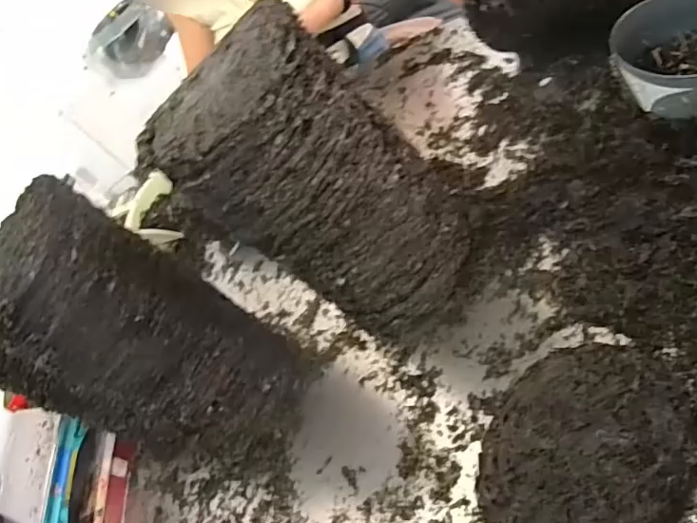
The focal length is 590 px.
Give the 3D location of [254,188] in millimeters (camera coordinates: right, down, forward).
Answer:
(-91, -68, 549)

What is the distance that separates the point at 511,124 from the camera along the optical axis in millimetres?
825

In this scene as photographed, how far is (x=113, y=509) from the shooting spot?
0.984m

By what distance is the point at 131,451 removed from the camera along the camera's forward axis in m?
1.031

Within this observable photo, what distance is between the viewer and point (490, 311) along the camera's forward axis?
2.206 ft

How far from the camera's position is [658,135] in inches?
24.35

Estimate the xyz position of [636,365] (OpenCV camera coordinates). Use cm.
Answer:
(24.9, 9.0, 46.0)

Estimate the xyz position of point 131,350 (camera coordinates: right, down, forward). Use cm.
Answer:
(-27.5, 9.7, 69.0)

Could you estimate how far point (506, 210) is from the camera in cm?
72.6

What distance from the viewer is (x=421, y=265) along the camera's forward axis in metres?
0.671

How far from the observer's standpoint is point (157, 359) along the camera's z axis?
0.711 m

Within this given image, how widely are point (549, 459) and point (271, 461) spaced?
43.6 cm

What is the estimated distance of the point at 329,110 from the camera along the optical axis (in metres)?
0.550
